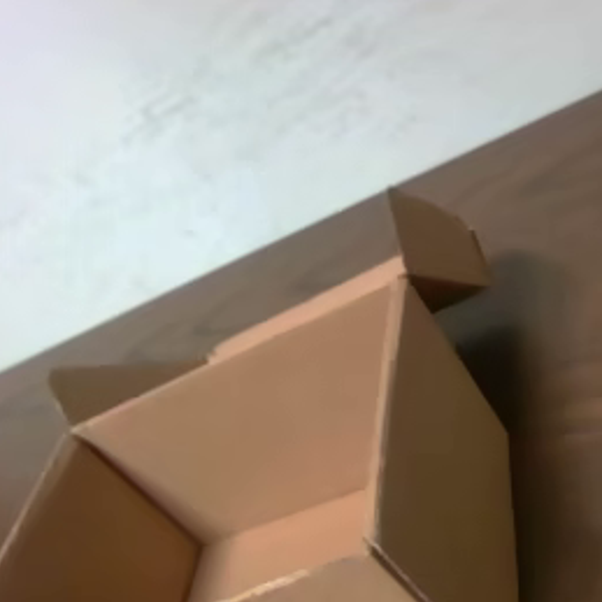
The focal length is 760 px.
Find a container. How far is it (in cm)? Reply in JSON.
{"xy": [452, 512], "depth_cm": 25.7}
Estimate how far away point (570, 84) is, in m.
0.560
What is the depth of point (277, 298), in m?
0.600
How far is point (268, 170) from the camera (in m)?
0.645
